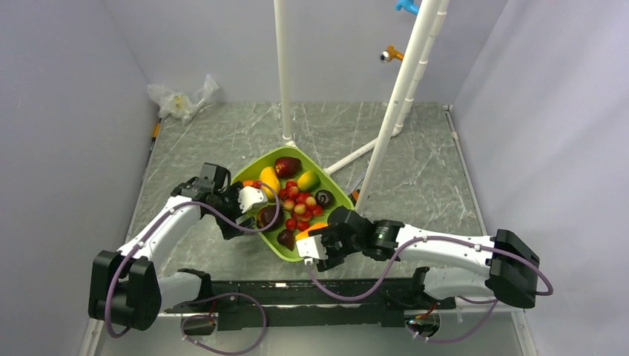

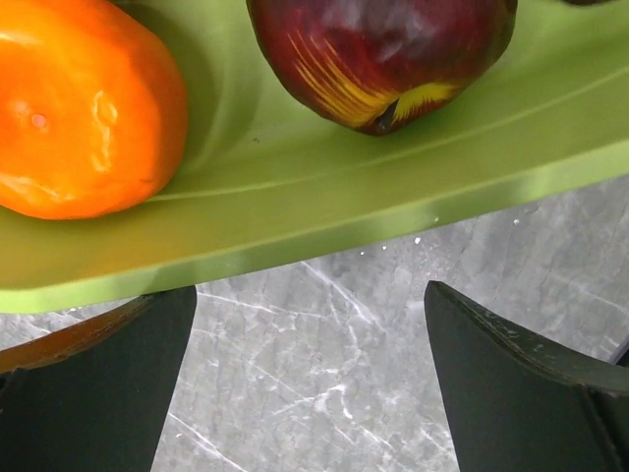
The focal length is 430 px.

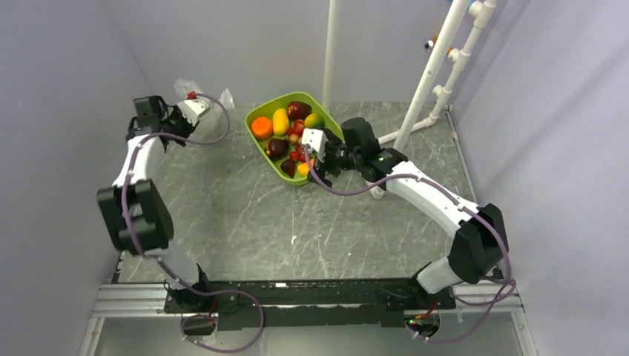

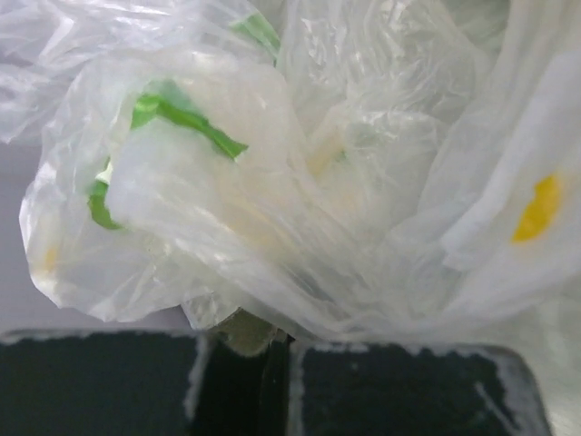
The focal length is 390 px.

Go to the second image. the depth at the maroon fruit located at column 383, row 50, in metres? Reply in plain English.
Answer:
Roughly 0.111 metres.
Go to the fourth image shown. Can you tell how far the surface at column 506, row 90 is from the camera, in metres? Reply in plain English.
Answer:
About 0.252 metres from the camera.
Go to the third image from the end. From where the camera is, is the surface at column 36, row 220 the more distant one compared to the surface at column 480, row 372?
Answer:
yes
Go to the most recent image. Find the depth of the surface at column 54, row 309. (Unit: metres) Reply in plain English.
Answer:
That's 0.338 metres.
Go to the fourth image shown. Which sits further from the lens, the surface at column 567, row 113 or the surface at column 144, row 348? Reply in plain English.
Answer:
The surface at column 567, row 113 sits farther back.
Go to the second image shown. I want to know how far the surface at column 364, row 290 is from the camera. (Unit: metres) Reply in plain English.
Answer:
0.207 metres.
